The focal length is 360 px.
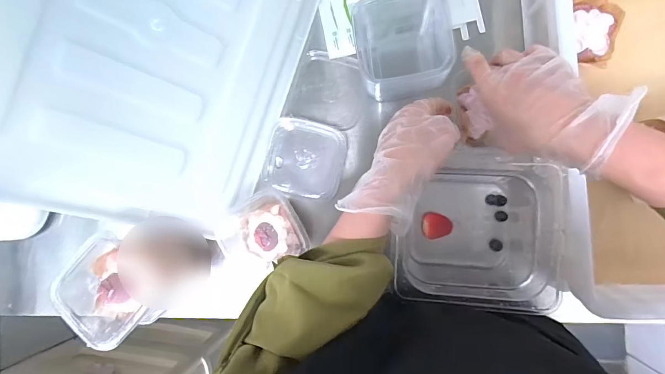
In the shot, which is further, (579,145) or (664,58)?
(664,58)

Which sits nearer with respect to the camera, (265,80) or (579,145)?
(579,145)

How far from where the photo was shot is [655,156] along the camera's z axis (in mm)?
263

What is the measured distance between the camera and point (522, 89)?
0.322 meters

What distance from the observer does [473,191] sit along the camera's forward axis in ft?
1.546

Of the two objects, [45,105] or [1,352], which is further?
[1,352]

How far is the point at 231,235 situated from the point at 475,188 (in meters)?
0.323

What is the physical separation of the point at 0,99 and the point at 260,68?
0.259 metres

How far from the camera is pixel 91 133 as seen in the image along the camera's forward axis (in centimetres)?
38.4

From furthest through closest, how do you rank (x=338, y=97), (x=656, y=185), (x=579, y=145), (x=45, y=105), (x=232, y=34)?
(x=338, y=97) > (x=232, y=34) > (x=45, y=105) > (x=579, y=145) > (x=656, y=185)

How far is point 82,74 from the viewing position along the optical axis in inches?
14.39

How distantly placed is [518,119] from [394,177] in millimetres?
131

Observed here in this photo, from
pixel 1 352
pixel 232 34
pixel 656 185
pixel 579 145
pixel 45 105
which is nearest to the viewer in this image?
pixel 656 185

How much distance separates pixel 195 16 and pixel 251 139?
6.09 inches

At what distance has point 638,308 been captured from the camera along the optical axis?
35.5cm

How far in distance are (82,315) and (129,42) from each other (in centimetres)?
28.9

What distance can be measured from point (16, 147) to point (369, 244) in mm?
342

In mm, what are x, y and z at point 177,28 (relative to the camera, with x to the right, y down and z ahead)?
(-174, -177, 403)

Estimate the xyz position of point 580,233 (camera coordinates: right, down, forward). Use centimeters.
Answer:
(25.2, 4.7, 36.7)

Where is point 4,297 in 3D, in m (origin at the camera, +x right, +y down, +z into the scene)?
(-0.823, 0.278, 0.908)

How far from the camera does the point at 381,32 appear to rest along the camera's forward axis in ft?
1.586

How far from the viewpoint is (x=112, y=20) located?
36.7 cm

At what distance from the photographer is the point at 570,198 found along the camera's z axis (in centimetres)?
36.8
